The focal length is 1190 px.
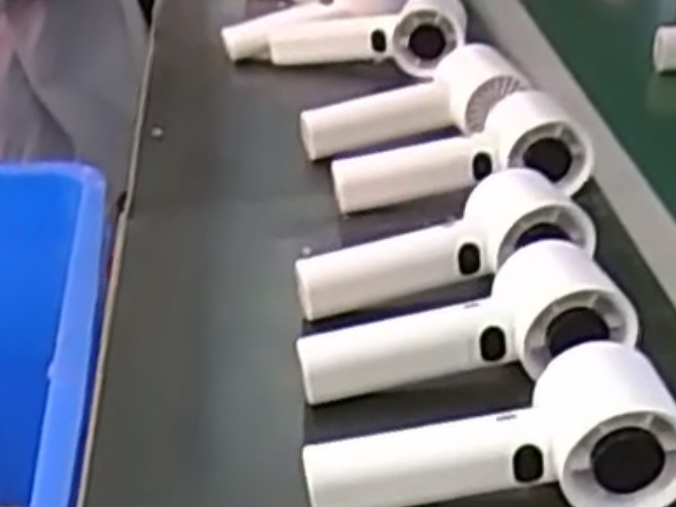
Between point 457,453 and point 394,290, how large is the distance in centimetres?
16.4

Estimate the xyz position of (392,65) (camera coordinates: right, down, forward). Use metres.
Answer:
(0.047, -0.159, 1.020)

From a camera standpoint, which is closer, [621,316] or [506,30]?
[621,316]

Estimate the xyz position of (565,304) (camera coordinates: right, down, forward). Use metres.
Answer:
(0.108, 0.024, 0.566)

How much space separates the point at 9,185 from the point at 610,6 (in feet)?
2.486

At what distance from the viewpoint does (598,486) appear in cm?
49.1

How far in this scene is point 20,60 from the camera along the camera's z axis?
1614mm

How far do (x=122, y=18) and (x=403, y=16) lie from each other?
801 millimetres

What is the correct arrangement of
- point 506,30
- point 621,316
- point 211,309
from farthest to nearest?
point 506,30
point 211,309
point 621,316

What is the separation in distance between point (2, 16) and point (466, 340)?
3.922 feet

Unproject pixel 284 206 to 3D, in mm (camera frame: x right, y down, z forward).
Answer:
(-35, -31, 795)

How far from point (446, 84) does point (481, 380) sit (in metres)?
0.322

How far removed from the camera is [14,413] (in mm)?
1002

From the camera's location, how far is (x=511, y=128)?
2.458 ft

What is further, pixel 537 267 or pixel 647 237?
pixel 647 237

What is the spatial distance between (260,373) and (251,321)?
0.060 meters

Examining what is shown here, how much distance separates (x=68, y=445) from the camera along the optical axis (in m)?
0.697

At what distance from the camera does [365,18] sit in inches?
40.24

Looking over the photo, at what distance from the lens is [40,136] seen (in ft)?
5.592

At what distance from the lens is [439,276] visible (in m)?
0.654

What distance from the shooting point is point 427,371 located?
58.1 cm

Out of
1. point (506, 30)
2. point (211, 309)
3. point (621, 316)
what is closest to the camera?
point (621, 316)
